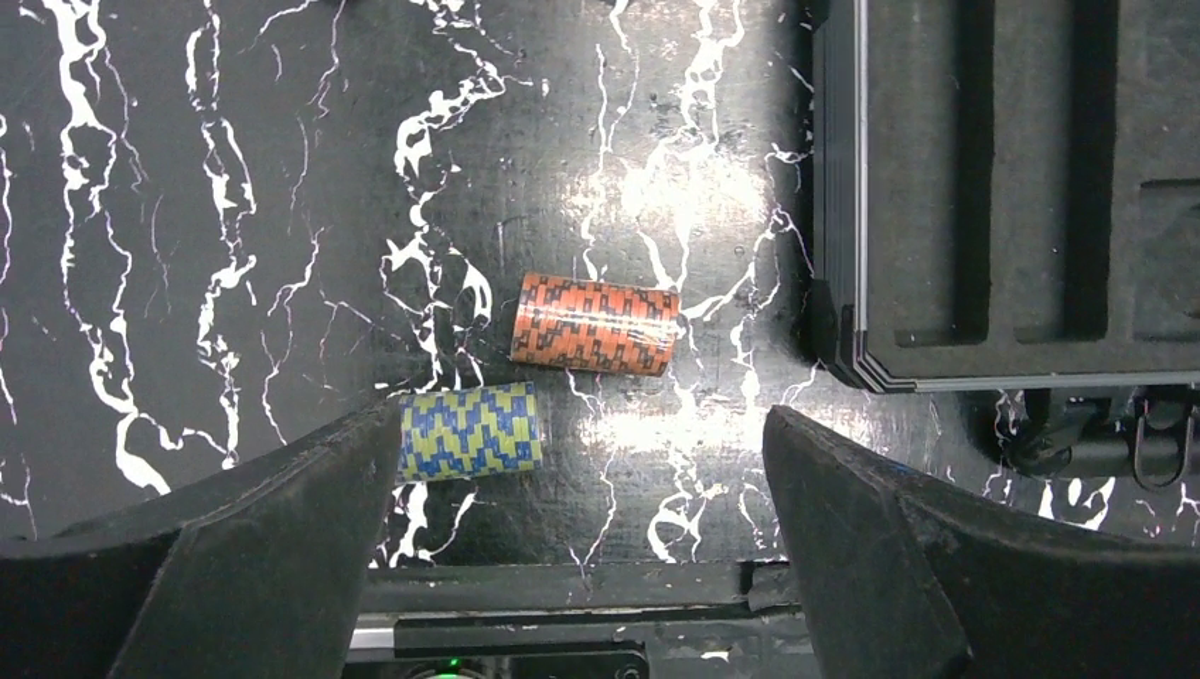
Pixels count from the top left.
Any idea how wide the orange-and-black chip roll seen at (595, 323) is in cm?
About 3.8 cm
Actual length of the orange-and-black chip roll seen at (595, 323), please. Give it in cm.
About 6.8 cm
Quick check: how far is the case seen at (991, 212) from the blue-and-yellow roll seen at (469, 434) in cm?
About 23.4 cm
